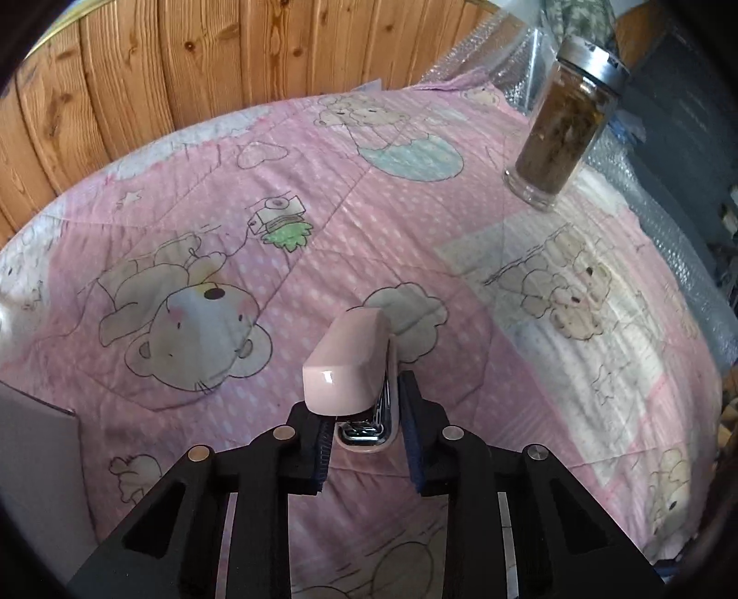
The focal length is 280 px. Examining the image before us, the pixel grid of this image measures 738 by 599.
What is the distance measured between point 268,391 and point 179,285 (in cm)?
8.3

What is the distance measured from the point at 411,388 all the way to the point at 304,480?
5.2cm

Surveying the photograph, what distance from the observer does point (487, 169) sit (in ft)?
0.825

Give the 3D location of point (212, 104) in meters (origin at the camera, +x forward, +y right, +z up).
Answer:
(0.241, -0.183, 0.241)

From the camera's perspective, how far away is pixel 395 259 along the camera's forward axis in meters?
0.171

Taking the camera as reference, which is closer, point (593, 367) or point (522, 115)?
point (593, 367)

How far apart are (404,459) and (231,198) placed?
0.656 ft

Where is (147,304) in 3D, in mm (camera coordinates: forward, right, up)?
(131, -127, 1)

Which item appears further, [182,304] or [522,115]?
[522,115]

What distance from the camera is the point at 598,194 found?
291mm

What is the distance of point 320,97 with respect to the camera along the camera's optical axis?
0.970ft

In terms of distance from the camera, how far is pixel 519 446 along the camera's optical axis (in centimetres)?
12.1

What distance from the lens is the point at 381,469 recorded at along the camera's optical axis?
0.111 metres

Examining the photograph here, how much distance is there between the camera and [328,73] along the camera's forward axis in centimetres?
29.3

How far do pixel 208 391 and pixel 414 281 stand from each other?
0.414 ft

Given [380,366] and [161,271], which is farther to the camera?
[161,271]

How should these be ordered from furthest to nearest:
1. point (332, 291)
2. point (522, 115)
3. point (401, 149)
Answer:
point (522, 115), point (401, 149), point (332, 291)

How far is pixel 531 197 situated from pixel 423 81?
321 mm

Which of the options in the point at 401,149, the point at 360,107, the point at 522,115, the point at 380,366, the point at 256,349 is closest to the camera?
the point at 380,366

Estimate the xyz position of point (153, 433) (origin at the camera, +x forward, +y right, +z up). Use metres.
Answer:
(0.099, -0.102, -0.062)

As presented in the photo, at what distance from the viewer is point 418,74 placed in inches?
14.27

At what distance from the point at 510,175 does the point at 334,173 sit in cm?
18.1

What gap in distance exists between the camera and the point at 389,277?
163 millimetres
